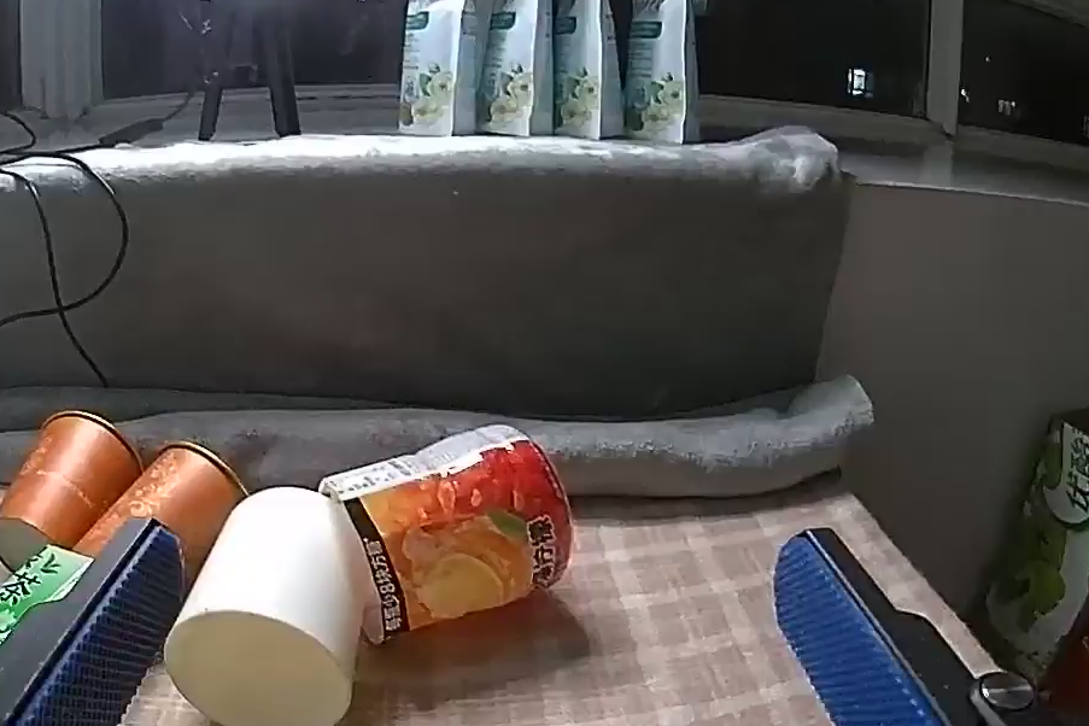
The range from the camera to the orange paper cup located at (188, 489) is 33.5 cm.
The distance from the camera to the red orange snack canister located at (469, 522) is 30.6 cm.
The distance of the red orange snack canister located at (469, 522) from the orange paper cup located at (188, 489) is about 13.8 cm.
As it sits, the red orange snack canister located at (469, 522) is 8.4 cm tall.
